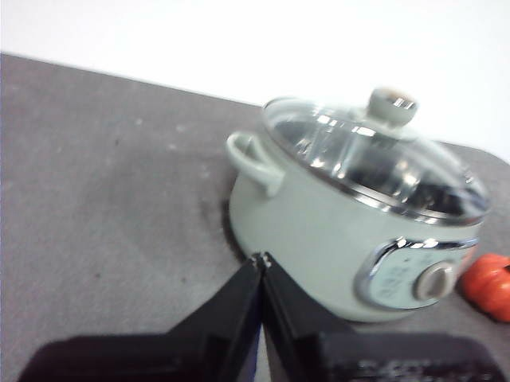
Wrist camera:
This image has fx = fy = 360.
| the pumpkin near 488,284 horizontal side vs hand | right |
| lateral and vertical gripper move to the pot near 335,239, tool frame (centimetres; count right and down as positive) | 6.0, 6.8 |
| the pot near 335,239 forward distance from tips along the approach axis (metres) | 0.145 |
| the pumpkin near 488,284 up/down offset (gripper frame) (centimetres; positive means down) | 17.6 |
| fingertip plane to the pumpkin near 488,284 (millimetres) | 240 |
